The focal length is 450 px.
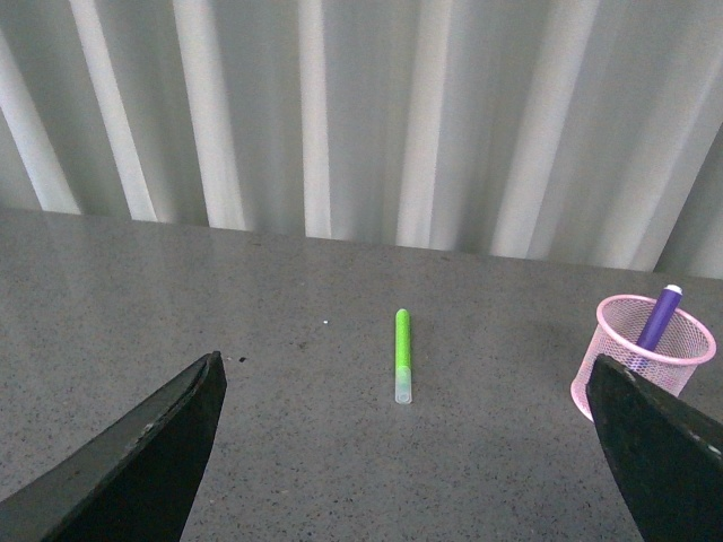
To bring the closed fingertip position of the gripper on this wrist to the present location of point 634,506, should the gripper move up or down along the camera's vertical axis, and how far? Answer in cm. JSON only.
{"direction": "down", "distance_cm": 2.2}

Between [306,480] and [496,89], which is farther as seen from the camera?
[496,89]

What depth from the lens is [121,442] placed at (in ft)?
0.228

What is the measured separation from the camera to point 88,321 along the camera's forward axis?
0.507 m

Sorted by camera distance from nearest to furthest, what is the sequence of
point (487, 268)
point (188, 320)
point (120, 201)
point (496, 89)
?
point (188, 320), point (496, 89), point (487, 268), point (120, 201)

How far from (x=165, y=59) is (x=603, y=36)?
558mm

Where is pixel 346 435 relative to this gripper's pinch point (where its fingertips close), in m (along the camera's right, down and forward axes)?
(-0.022, 0.114, 0.284)

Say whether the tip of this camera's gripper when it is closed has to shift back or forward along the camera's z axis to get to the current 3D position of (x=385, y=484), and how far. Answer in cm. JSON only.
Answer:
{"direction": "forward", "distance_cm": 24.6}

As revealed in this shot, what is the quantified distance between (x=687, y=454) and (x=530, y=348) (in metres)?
0.448

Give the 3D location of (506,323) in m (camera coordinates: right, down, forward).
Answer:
(0.172, 0.054, 0.534)

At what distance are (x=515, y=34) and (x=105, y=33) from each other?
509 millimetres

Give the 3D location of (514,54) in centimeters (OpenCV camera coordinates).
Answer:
(19.3, -28.1, 56.4)

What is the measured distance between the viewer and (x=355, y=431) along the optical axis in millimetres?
390

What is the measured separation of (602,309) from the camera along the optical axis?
399 mm

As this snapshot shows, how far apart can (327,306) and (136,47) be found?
430mm

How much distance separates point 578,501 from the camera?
34.3 cm

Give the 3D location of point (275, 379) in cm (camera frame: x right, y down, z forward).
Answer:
(-8.4, 10.0, 43.9)

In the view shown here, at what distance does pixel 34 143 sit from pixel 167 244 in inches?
9.99

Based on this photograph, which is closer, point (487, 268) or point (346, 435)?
point (346, 435)

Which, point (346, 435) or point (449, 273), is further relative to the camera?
point (449, 273)

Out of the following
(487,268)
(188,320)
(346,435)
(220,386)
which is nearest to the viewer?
(220,386)

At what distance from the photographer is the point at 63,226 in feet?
2.336

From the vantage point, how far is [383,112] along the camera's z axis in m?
0.627

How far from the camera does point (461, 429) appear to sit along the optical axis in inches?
15.61

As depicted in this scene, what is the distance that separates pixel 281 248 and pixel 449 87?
12.56 inches

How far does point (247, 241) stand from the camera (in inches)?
27.27

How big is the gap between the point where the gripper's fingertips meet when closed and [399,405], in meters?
0.331
